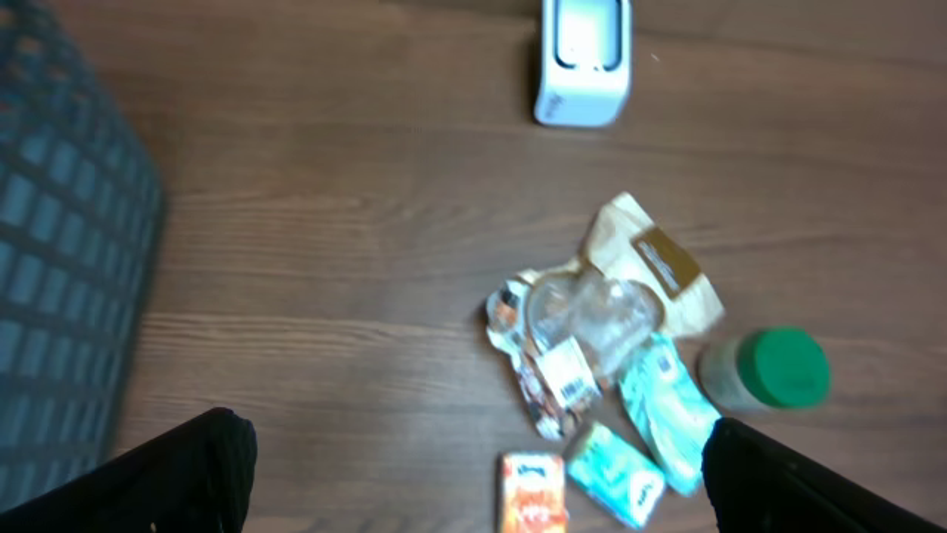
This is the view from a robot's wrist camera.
Horizontally in the image, the teal packet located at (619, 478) is, relative to the green-lidded jar, to the left.
Vertical direction in the photo, the teal packet to the green-lidded jar: up.
